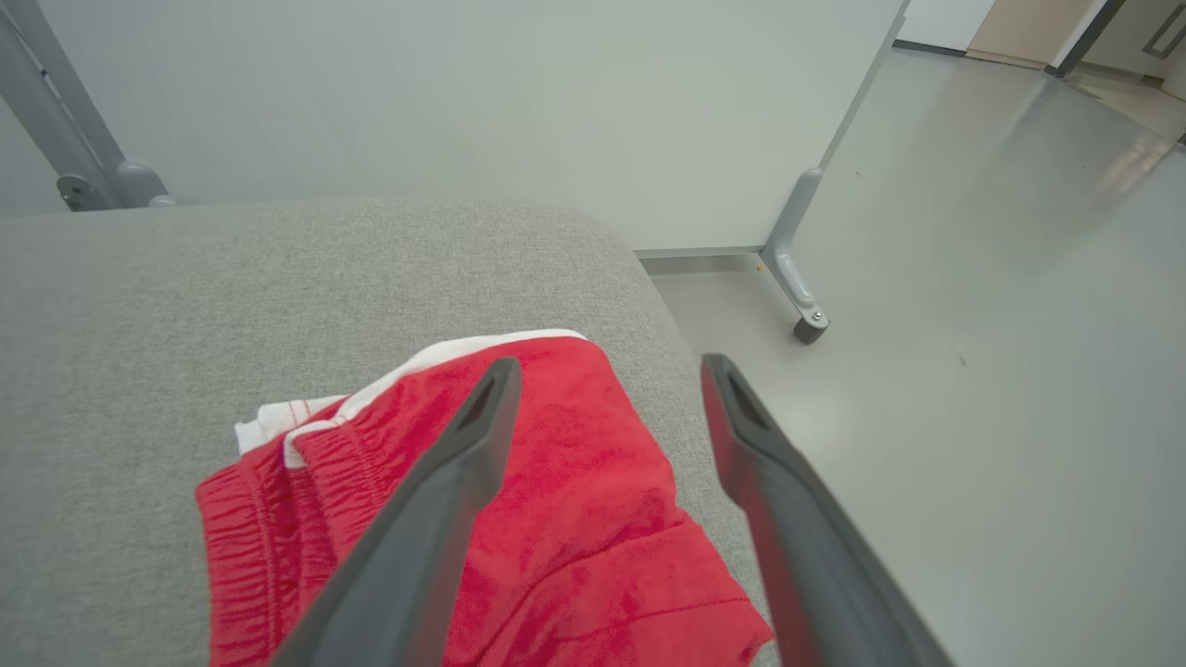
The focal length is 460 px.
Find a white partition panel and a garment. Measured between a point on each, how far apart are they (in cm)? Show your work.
White partition panel: at (463, 94), depth ≈ 55.1 cm
Garment: at (556, 538), depth ≈ 15.1 cm
Gap across the image ≈ 38.6 cm
Depth gap = 55.1 − 15.1 = 40.0 cm
Straight-line distance = √(gap across the image² + depth gap²) = √(38.6² + 40.0²) = 55.6 cm
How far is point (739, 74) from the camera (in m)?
0.612
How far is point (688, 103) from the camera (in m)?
0.629
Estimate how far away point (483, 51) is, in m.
0.523
